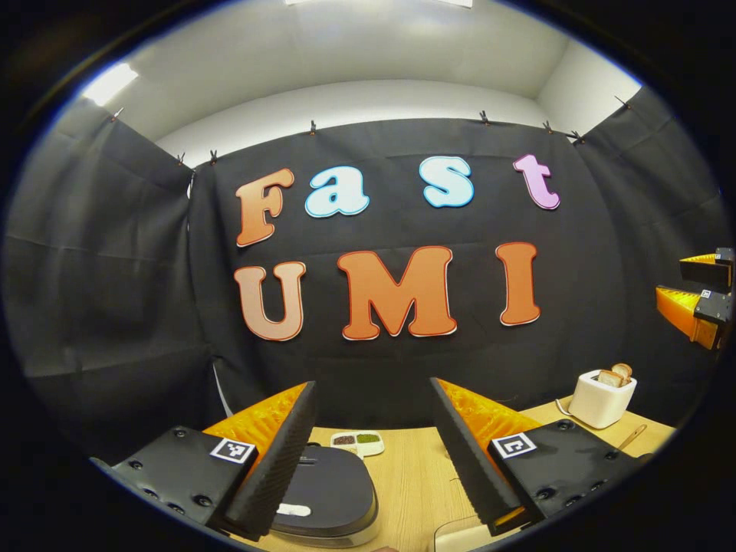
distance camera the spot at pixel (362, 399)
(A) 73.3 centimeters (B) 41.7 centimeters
A

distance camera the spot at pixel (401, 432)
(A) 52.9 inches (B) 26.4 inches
B

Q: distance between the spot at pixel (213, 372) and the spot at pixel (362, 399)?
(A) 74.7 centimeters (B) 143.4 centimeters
A

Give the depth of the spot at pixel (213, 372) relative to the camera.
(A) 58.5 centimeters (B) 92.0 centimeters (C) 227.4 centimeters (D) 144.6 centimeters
B

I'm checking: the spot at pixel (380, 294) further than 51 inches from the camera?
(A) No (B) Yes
A

